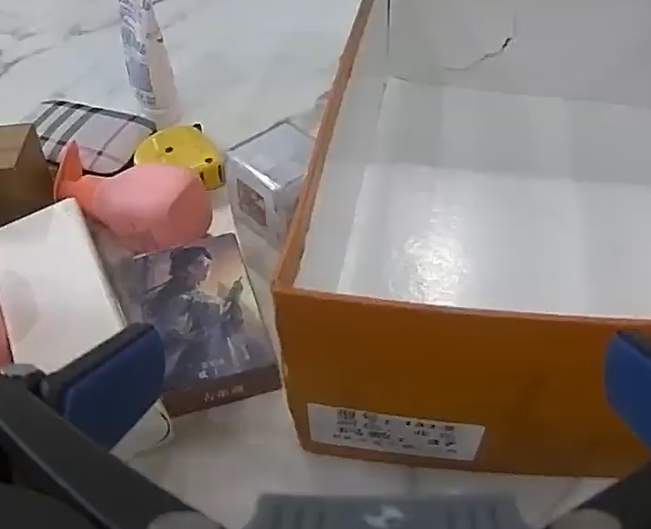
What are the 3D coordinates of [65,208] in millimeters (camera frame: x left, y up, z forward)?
(145, 28, 361)

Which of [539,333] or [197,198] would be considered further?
[197,198]

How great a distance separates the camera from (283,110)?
46.3cm

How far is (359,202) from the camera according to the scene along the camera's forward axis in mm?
401

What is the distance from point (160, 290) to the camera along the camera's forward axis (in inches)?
13.03

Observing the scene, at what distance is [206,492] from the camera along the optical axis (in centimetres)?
28.5

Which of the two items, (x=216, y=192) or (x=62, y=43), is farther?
(x=62, y=43)

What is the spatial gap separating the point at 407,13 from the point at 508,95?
9.4 centimetres

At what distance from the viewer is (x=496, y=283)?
35.7 cm

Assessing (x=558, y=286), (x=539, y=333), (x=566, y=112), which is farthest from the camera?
(x=566, y=112)

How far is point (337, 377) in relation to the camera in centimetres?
24.0

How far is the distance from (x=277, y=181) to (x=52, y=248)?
12.6cm

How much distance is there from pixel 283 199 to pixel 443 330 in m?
0.158

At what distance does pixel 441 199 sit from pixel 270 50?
20.7 cm

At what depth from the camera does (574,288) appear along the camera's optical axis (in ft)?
1.147

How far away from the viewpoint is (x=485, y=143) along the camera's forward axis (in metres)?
0.432

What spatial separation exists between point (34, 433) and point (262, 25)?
520 mm

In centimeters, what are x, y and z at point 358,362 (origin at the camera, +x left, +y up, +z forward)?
(-1.1, -3.3, 23.1)

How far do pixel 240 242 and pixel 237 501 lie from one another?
0.153 m

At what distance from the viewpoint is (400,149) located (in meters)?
0.431

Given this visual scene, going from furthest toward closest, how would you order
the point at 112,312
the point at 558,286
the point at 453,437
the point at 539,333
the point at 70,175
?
the point at 70,175
the point at 558,286
the point at 112,312
the point at 453,437
the point at 539,333

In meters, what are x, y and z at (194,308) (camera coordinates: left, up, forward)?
(0.063, -0.022, 0.323)

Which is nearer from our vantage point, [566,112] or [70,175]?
[70,175]
